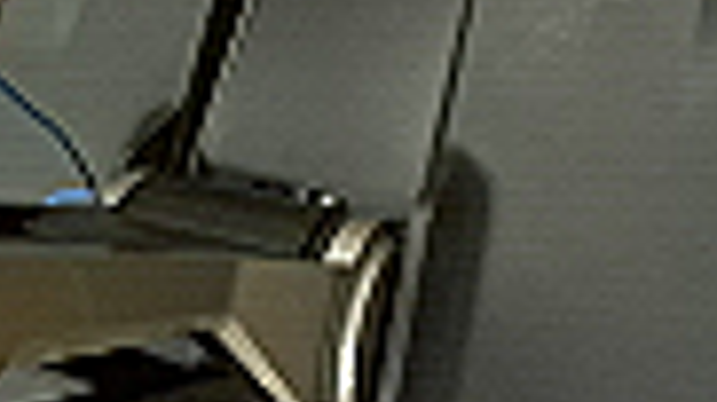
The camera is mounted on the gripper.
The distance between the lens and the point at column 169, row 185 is 41 centimetres.
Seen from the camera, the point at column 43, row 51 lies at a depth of 56 centimetres.
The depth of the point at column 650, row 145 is 41 centimetres.
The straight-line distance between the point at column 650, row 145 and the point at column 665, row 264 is 6 centimetres.
